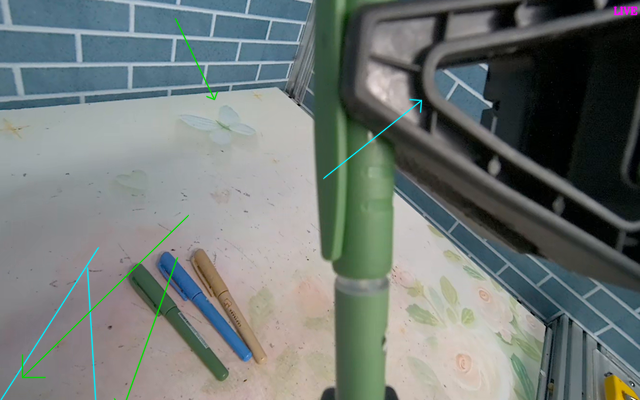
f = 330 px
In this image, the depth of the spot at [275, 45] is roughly 0.669m.
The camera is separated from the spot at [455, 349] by 0.423m.
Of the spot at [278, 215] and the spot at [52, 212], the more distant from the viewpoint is the spot at [278, 215].
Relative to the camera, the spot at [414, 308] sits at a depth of 0.445m.
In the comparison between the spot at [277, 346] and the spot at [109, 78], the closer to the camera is the spot at [277, 346].
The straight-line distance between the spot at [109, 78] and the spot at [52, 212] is 0.217m.
